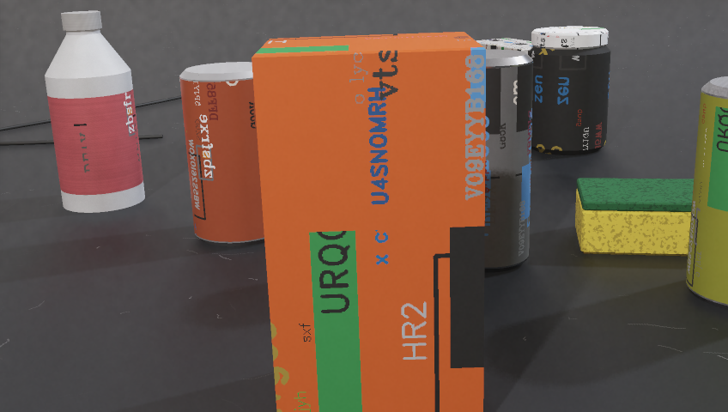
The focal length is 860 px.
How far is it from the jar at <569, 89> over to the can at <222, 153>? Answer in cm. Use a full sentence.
The direct distance between the jar at <569, 89> and the can at <222, 153> works out to 37.1 cm.
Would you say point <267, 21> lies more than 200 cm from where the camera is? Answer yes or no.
yes
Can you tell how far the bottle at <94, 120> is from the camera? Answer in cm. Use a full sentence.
The camera is separated from the bottle at <94, 120> by 67.5 cm.
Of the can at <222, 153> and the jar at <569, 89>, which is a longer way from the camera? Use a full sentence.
Of the can at <222, 153> and the jar at <569, 89>, the camera is farther from the jar.
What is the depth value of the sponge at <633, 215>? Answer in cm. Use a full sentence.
The sponge at <633, 215> is at a depth of 55.2 cm.
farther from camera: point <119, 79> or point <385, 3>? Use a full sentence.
Ranking point <119, 79> and point <385, 3> by depth, the farther comes out as point <385, 3>.
